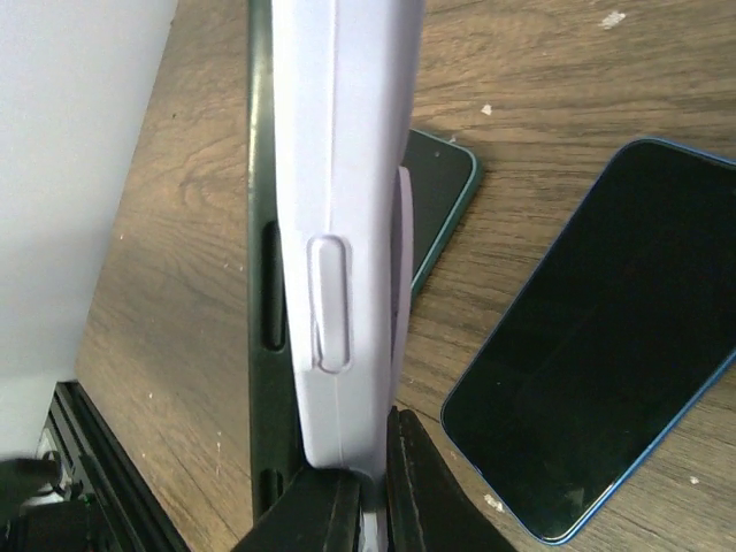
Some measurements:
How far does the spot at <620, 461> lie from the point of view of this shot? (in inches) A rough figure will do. 6 inches.
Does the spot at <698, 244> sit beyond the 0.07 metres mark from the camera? Yes.
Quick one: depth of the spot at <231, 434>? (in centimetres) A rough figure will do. 33 centimetres.
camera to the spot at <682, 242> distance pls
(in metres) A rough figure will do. 0.15 metres.
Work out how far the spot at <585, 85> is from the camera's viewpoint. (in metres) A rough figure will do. 0.20 metres.
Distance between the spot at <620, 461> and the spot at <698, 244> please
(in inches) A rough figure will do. 3 inches.
